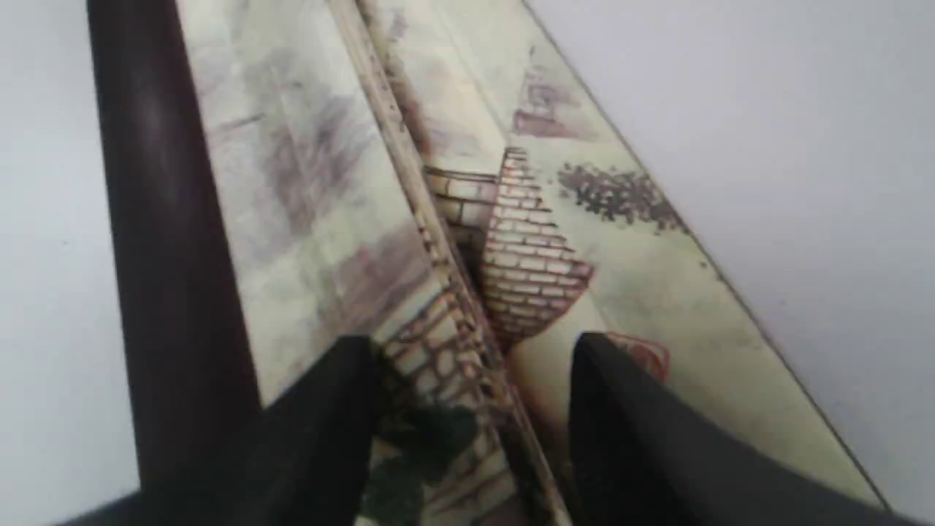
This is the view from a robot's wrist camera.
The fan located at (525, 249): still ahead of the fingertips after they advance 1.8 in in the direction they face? No.
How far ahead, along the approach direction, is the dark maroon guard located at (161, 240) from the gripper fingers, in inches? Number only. 0.6
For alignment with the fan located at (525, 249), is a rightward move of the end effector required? Yes.
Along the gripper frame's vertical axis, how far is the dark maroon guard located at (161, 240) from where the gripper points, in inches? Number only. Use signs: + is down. -0.9
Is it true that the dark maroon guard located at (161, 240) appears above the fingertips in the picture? Yes.
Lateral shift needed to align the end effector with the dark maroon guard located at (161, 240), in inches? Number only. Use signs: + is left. +2.3
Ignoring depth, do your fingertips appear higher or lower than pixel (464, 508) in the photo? Higher.
